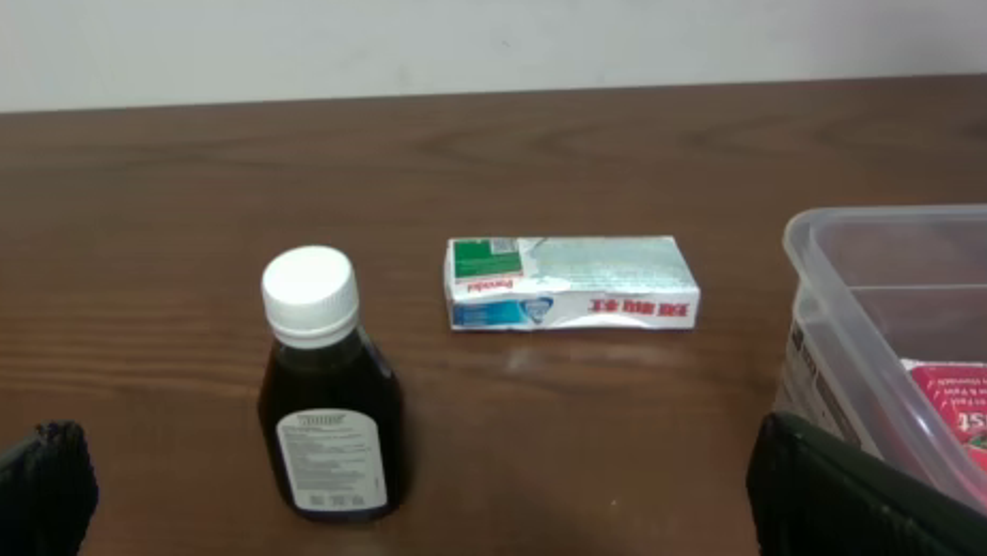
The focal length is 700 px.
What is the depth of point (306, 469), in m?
0.250
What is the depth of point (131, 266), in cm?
42.4
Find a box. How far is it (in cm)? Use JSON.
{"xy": [524, 283], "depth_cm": 33.5}
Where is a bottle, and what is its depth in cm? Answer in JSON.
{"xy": [330, 400], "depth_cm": 23.2}
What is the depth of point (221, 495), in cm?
28.3
